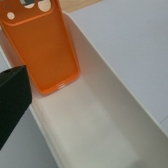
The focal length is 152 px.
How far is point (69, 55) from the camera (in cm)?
23.8
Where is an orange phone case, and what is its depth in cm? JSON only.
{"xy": [42, 52], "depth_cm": 21.5}
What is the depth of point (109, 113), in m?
0.234
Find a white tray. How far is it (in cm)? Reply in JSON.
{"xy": [105, 115], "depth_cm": 23.5}
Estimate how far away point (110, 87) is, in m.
0.190
